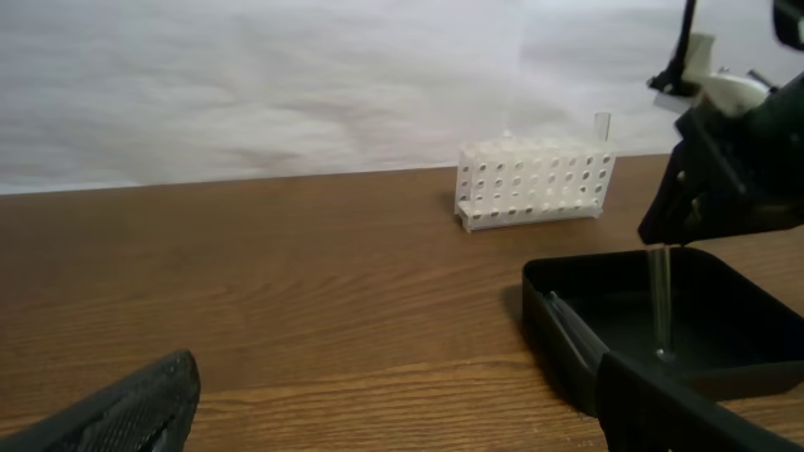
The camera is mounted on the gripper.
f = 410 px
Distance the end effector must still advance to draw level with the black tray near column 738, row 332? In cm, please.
21cm
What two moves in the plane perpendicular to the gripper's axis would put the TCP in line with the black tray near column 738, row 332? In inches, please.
Right: 11in, down: 6in
